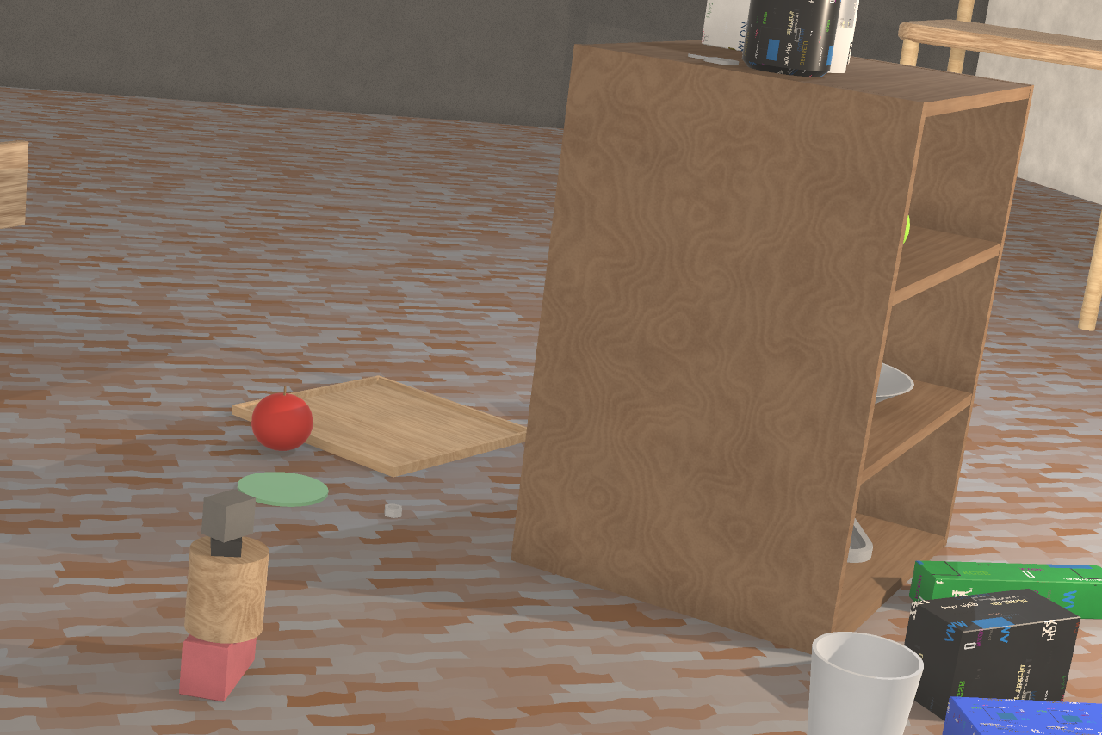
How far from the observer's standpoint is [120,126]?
3.841 metres

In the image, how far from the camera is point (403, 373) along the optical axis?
7.300ft

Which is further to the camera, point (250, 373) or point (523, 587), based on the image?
point (250, 373)

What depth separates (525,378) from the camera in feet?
7.464

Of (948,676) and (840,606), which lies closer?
(948,676)

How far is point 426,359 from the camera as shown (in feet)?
7.564

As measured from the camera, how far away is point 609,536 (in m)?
1.602

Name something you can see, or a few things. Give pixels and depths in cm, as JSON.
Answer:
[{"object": "key", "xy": [715, 59], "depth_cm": 152.2}]

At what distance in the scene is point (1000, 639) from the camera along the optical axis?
56.42 inches

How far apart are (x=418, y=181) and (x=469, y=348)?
1304mm

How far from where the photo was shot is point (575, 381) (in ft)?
5.217

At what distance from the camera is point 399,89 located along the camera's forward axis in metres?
4.537

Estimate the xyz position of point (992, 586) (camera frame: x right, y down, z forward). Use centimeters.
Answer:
(41.2, 20.4, 165.5)

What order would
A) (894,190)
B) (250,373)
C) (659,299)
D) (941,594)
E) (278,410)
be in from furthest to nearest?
(250,373), (278,410), (941,594), (659,299), (894,190)

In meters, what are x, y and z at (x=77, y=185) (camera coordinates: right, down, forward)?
(-0.840, -0.323, 3.150)

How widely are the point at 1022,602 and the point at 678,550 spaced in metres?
0.296

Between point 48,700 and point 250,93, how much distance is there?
3287mm

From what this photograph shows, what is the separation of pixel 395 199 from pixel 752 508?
77.91 inches
